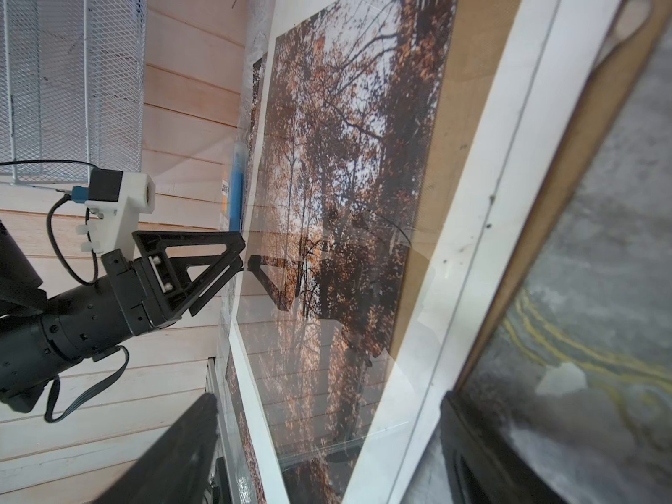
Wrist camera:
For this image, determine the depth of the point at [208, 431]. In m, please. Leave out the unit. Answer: 0.087
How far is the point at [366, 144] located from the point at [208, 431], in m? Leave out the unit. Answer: 0.130
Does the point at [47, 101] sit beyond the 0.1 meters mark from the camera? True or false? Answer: true
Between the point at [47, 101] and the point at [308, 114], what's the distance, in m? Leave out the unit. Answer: 0.410
